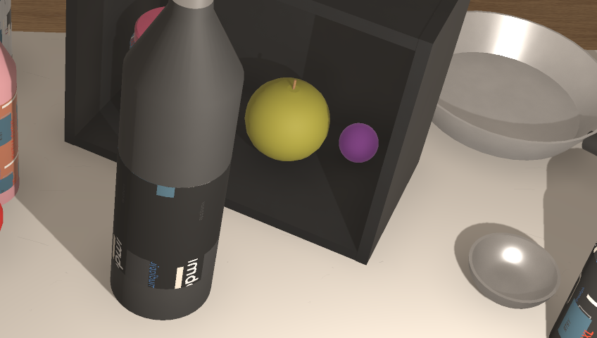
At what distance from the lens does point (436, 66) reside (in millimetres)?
885

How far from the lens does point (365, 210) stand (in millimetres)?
997

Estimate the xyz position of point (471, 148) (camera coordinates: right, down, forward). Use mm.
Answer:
(186, -22, 1113)

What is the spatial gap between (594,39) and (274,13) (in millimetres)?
1950

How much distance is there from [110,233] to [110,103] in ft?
0.563

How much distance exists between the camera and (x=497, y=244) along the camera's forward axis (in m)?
0.980

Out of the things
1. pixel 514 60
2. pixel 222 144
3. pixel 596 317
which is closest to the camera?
pixel 222 144

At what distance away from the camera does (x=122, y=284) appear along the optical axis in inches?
33.99

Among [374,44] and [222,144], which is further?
[374,44]

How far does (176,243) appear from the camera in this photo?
2.667ft

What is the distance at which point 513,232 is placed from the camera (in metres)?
1.026

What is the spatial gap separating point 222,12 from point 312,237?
262 millimetres

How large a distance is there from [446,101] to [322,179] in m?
0.219

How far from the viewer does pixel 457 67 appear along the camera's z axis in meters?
1.214

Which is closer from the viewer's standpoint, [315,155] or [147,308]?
[147,308]

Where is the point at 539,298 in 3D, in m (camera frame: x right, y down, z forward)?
(0.221, 0.118, 0.947)

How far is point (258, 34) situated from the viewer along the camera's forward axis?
1063mm
